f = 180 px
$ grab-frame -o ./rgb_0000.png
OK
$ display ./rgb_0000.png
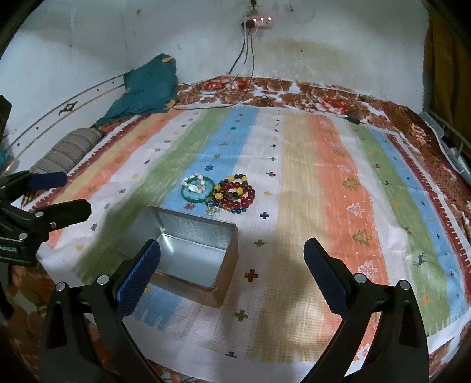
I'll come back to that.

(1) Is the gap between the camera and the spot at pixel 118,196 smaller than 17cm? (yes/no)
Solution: no
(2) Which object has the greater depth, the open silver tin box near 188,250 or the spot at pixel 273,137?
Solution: the spot at pixel 273,137
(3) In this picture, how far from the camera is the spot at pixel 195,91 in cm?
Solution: about 90.9cm
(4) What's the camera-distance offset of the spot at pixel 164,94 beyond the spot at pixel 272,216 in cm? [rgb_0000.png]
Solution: about 52.4cm
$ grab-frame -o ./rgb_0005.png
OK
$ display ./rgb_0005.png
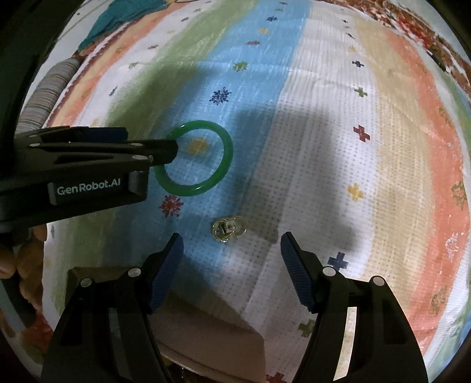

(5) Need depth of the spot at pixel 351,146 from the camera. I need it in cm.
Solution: about 12.9cm
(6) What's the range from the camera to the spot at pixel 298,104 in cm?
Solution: about 14.7cm
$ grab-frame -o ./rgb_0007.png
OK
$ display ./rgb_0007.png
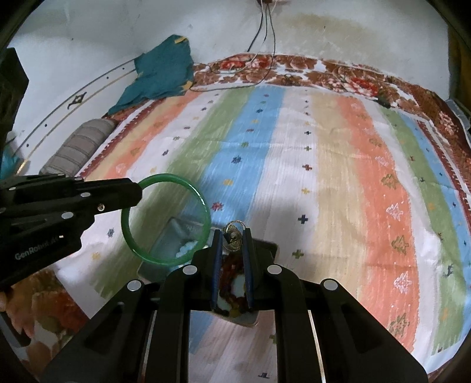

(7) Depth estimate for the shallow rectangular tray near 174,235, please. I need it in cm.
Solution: about 22.8cm
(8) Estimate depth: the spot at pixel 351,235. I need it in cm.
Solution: about 22.8cm
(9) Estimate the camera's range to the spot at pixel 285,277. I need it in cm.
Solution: about 7.3cm
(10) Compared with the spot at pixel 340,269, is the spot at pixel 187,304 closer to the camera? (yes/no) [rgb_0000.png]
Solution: no
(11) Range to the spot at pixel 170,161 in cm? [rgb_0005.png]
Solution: about 13.0cm
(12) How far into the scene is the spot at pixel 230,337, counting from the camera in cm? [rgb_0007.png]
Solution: about 16.3cm
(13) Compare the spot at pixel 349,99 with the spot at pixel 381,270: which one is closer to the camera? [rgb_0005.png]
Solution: the spot at pixel 381,270
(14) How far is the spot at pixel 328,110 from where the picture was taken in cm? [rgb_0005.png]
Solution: about 14.0cm
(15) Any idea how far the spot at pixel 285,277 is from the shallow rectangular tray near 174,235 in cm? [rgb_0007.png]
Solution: about 18.8cm
